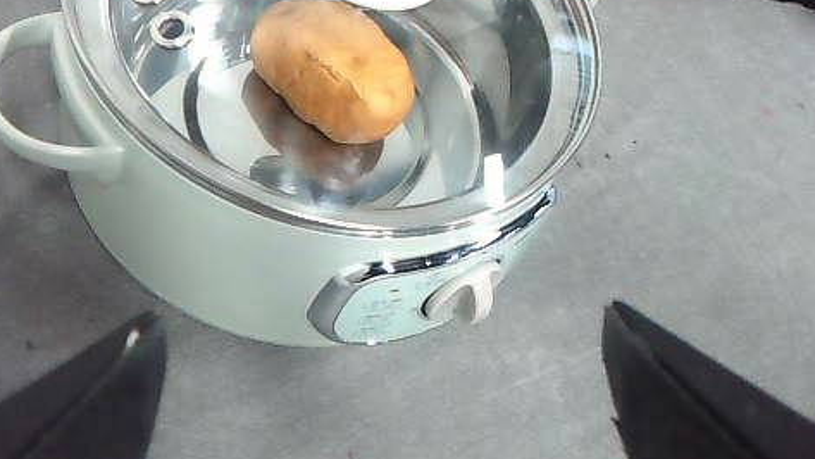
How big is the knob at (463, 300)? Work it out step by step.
True size ≈ 3.3 cm
Edges: (430, 319), (493, 284)
Apparent size = √((493 - 430)² + (319 - 284)²) = 72 px
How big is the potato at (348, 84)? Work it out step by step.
True size ≈ 9.0 cm
Edges: (275, 4), (391, 130)
Apparent size = √((391 - 275)² + (130 - 4)²) = 171 px
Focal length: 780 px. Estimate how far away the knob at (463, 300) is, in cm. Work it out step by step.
Distance from the camera = focal length × true size / apparent size = 780 × 3.3 / 72 = 35.8 cm
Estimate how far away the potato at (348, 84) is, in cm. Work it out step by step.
Distance from the camera = focal length × true size / apparent size = 780 × 9.0 / 171 = 41.1 cm
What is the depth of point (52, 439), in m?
0.088
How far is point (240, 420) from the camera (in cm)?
37.3
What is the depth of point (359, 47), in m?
0.387
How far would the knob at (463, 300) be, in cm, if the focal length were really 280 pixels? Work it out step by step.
Distance from the camera = focal length × true size / apparent size = 280 × 3.3 / 72 = 12.8 cm
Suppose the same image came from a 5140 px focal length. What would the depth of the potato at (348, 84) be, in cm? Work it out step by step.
Distance from the camera = focal length × true size / apparent size = 5140 × 9.0 / 171 = 270.5 cm
